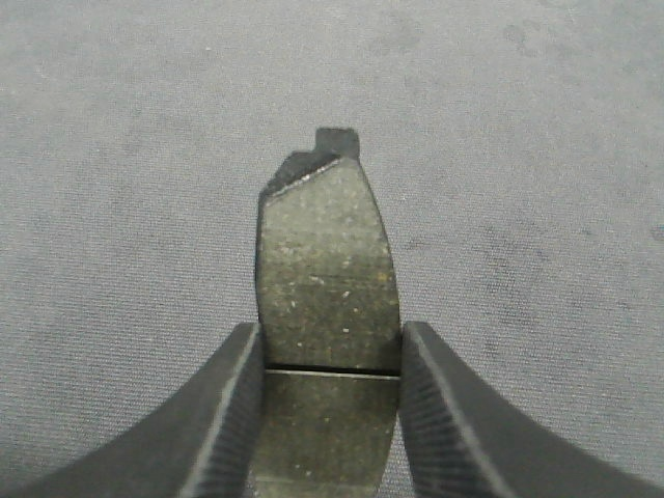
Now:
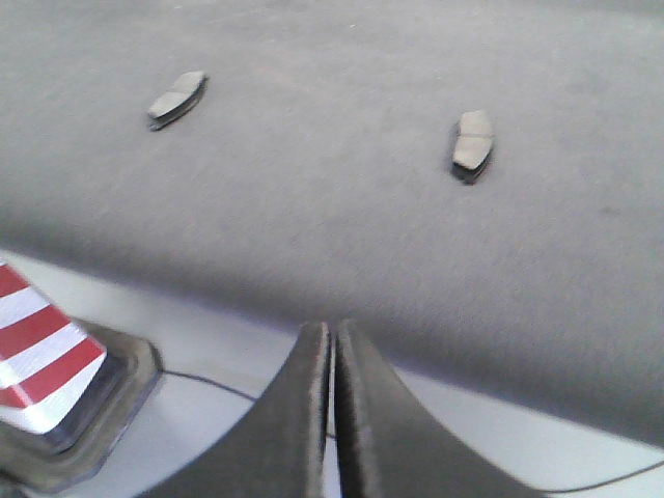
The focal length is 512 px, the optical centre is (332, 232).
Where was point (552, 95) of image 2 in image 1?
[352, 62]
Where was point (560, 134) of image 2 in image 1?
[360, 126]
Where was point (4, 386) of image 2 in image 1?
out of view
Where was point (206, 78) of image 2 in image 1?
out of view
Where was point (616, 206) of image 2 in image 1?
[426, 236]
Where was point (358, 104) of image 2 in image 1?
[91, 111]
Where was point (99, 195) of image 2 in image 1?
out of view
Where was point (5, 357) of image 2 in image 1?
out of view
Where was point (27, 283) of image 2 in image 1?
out of view
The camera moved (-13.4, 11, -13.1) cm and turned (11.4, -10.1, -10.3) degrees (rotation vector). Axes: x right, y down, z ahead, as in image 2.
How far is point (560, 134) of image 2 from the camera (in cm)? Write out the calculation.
In image 1: (360, 126)
Lens distortion: small
With the camera's turn undone = (360, 126) rotated by (-11.4, 10.1, 10.3) degrees = (460, 243)
Shift in y = 243 - 134 = 109 px
Pixels from centre = 243 - 232 = 11 px
Depth = (focal length · move down - pixels from centre · move ahead) / shift = (512 · 11 - 11 · (-13.1)) / 109 = (5632 - (-144.1)) / 109 = 5776.1 / 109 = 53.0 cm
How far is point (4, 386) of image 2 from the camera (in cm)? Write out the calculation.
In image 1: out of view, so can't triangulate
Depth by eye ≈ 93.7 cm
